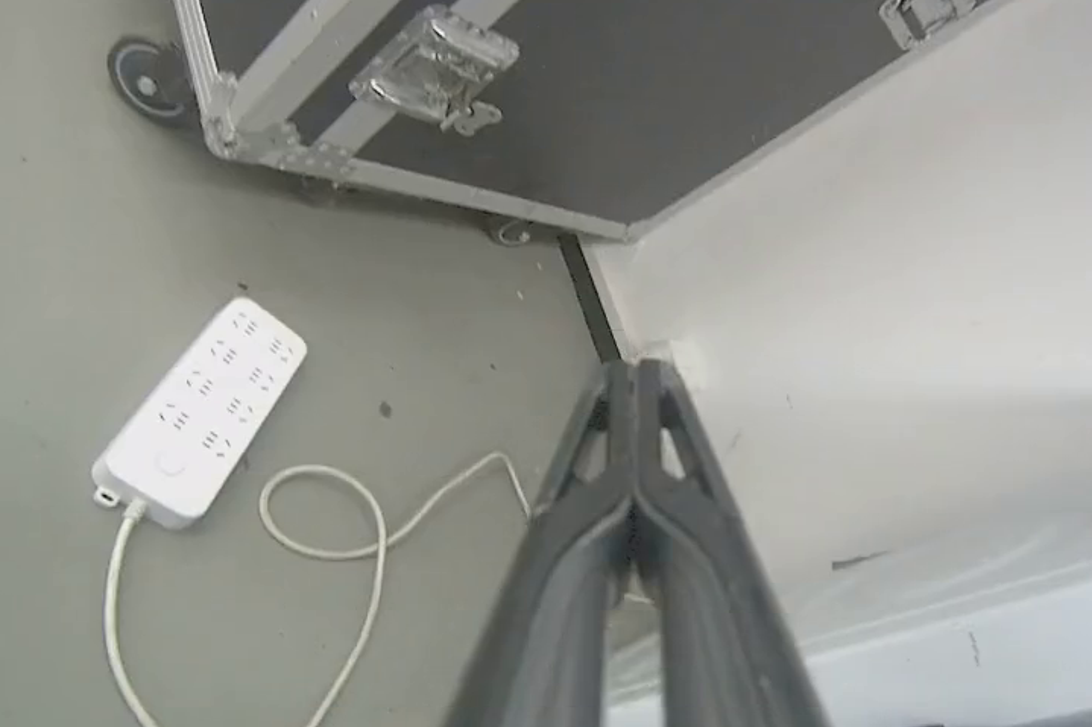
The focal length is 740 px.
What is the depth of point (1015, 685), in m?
0.49
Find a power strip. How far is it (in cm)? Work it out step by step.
Pixel: (166, 466)
Endpoints: (157, 386), (241, 453)
Size in pixels = √((241 - 157)² + (453 - 386)²) = 107 px
True size ≈ 9.9 cm
Distance from the camera = focal length × true size / size in pixels = 740 × 9.9 / 107 = 68.5 cm
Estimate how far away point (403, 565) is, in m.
0.82
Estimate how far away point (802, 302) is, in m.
1.23
